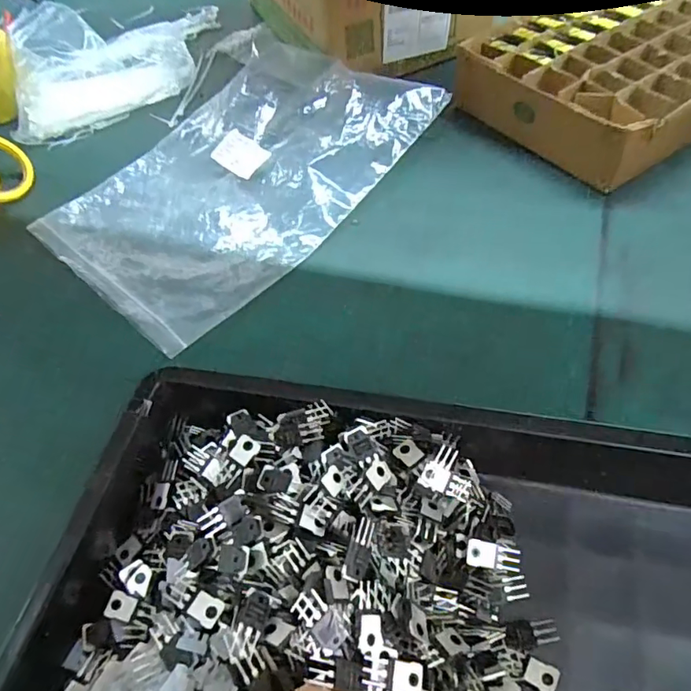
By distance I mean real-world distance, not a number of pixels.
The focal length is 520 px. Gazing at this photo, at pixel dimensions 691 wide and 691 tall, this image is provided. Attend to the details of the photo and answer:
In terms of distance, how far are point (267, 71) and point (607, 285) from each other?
0.500 meters

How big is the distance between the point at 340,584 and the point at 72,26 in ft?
3.116

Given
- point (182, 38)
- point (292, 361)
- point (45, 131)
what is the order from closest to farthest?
point (292, 361) → point (45, 131) → point (182, 38)

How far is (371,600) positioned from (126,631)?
0.160m

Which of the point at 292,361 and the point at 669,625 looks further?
the point at 292,361

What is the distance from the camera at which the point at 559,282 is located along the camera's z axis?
1.682 ft

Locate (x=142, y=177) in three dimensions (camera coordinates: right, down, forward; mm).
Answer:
(-258, -213, 665)

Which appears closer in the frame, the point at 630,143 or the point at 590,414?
the point at 590,414

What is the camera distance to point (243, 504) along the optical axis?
1.086 feet

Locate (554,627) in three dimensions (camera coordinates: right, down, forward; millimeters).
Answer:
(130, 176, 326)

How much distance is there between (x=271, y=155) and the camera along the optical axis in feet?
2.084

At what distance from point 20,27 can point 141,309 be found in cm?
59.5

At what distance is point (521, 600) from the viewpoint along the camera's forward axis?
339 millimetres

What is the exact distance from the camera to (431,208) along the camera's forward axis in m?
0.579

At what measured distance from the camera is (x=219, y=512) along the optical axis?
0.327 metres

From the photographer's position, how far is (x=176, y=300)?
0.525 m

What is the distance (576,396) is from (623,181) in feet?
0.894

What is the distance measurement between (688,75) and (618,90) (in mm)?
89

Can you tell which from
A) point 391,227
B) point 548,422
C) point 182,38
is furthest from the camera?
point 182,38

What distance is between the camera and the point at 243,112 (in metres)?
0.680

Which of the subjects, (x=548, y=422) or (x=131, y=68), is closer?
(x=548, y=422)

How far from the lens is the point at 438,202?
22.89 inches

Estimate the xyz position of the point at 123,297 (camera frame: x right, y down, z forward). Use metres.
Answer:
(-0.224, -0.049, 0.529)
